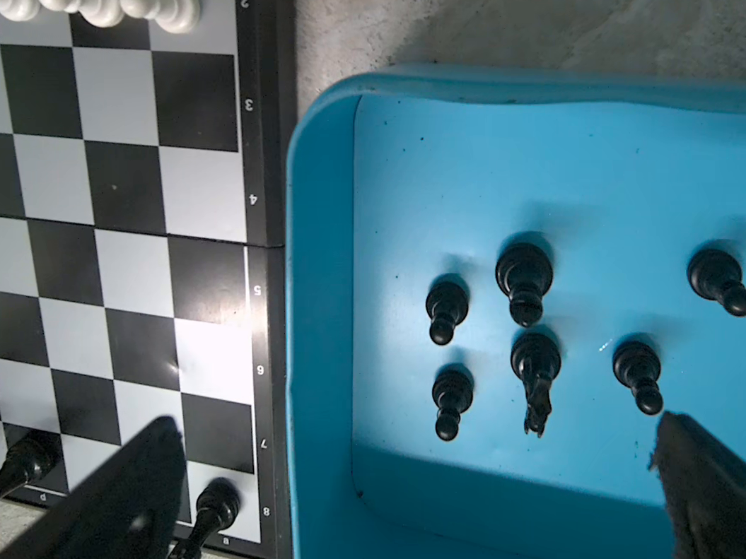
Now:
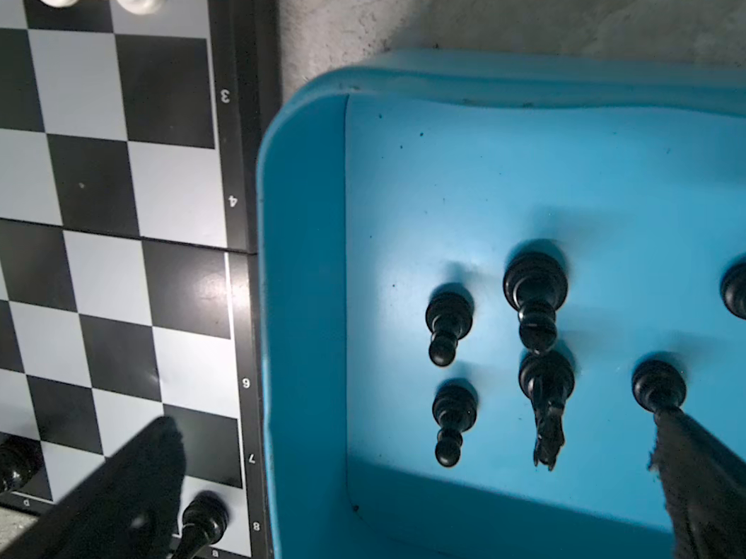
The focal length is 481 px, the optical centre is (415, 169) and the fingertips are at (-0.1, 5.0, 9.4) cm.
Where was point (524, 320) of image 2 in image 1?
[514, 298]
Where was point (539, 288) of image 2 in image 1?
[527, 272]
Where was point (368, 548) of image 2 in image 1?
[372, 531]
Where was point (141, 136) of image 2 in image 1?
[171, 141]
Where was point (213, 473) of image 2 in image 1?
[227, 460]
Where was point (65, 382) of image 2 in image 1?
[88, 375]
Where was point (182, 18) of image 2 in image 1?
[213, 37]
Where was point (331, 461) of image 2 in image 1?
[337, 447]
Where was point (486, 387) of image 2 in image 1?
[481, 371]
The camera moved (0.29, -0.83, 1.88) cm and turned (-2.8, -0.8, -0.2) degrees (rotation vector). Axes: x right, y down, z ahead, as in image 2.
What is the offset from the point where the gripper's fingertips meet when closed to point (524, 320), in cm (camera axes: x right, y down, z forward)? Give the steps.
Match in image 1: (514, 298)
Lens distortion: small
Without the rotation = (514, 298) rotated by (2.8, 0.8, 0.2) degrees = (519, 274)
Shift in y = 274 - 320 = -46 px
Pixels from centre = 274 - 169 = 105 px
Depth = (focal length · move down - pixels from centre · move ahead) / shift = (481 · (-0.83) - 105 · 1.88) / (-46) = (-399.23 - 197.4) / (-46) = -596.63 / (-46) = 13.0 cm
Right of the camera ≈ 2.9 cm
Down from the camera ≈ 3.8 cm
Offset = (right, down, depth) - fingertips = (2.9, 3.8, 13.0) - (-0.1, 5.0, 9.4) = (3.0, -1.2, 3.6) cm
Between the fingers? no
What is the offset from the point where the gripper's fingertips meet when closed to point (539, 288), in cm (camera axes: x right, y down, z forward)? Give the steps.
Match in image 1: (527, 272)
Lens distortion: small
Without the rotation = (527, 272) rotated by (2.8, 0.8, 0.2) degrees = (533, 248)
Shift in y = 248 - 288 = -40 px
Pixels from centre = 248 - 169 = 79 px
Depth = (focal length · move down - pixels from centre · move ahead) / shift = (481 · (-0.83) - 79 · 1.88) / (-40) = (-399.23 - 148.52) / (-40) = -547.75 / (-40) = 13.7 cm
Right of the camera ≈ 3.5 cm
Down from the camera ≈ 3.2 cm
Offset = (right, down, depth) - fingertips = (3.5, 3.2, 13.7) - (-0.1, 5.0, 9.4) = (3.6, -1.8, 4.3) cm
Between the fingers? no
